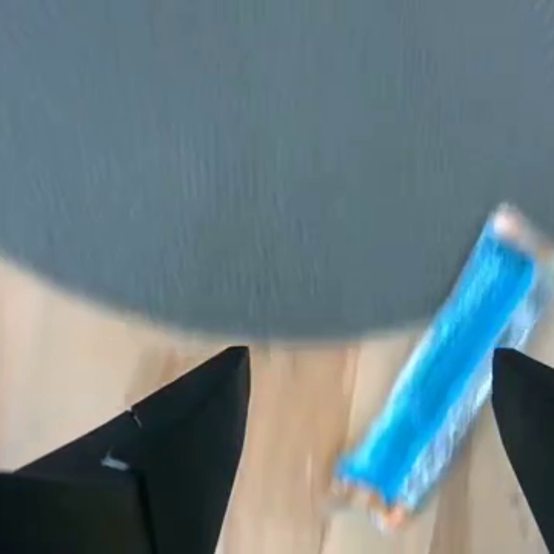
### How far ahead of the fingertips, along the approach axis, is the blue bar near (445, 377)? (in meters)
0.077

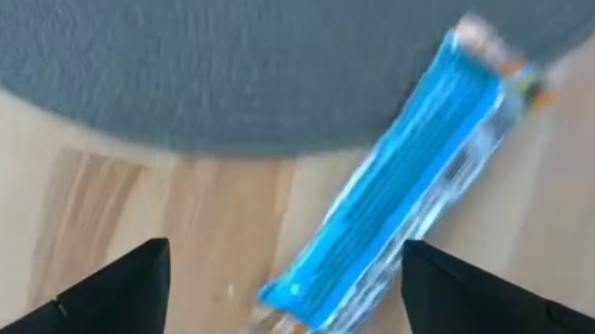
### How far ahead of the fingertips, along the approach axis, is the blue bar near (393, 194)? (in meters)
0.060

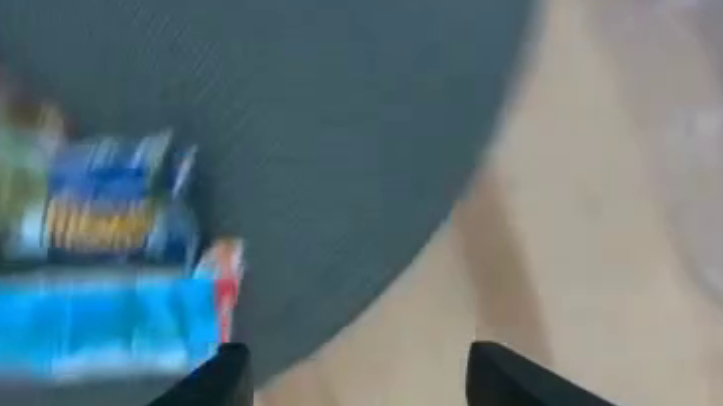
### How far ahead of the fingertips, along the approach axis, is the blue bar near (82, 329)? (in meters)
0.089

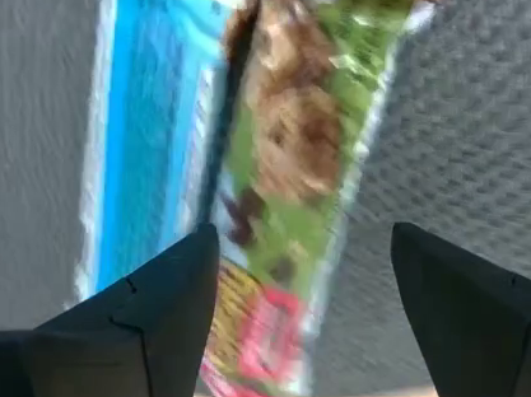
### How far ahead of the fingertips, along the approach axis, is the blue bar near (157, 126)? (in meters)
0.007

